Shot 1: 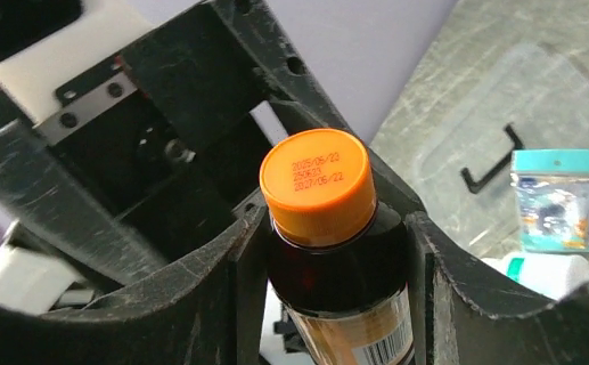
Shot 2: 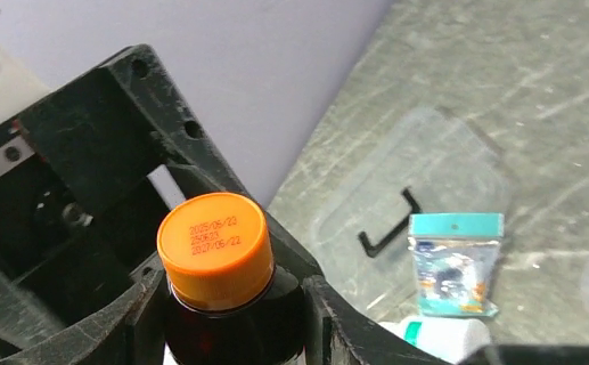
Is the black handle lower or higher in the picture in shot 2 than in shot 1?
lower
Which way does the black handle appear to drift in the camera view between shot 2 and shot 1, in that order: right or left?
right
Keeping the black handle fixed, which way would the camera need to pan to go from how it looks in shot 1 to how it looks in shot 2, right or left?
right
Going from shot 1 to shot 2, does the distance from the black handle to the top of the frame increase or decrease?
increase
